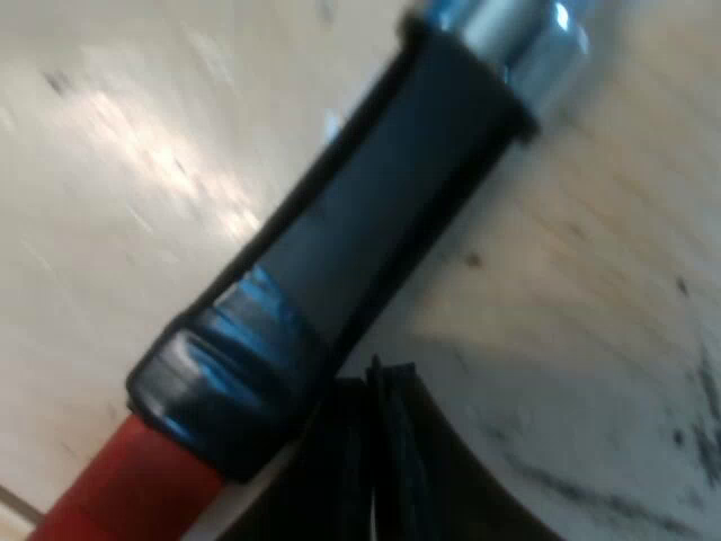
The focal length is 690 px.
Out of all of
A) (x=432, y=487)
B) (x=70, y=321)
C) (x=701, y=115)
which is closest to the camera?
(x=432, y=487)

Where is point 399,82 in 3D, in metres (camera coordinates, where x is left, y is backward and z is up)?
(-0.004, -0.096, 0.028)

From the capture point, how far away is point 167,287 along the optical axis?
0.424ft

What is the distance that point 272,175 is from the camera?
0.12 meters

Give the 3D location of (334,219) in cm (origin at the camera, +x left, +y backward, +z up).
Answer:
(0.5, -9.7, 0.9)

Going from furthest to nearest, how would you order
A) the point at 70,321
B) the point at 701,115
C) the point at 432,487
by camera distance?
1. the point at 70,321
2. the point at 701,115
3. the point at 432,487

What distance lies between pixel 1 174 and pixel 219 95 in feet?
0.15

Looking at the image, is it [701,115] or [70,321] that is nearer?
[701,115]

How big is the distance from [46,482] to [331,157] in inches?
3.78

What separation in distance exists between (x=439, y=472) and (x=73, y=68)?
9.5cm

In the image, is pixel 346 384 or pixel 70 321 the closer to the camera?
pixel 346 384

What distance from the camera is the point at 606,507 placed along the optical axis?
126 millimetres

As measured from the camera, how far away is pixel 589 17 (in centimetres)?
10.8

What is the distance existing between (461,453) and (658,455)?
59 mm

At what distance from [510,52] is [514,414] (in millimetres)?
64

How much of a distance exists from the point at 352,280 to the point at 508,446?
51 millimetres

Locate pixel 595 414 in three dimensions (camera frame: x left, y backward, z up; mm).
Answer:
(-40, -123, -23)

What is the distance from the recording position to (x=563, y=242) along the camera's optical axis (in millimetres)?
117

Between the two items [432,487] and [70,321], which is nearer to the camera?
[432,487]

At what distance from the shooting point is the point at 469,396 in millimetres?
125

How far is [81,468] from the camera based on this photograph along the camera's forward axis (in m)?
0.14

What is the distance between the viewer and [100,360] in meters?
0.14

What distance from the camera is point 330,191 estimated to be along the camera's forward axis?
0.318 ft
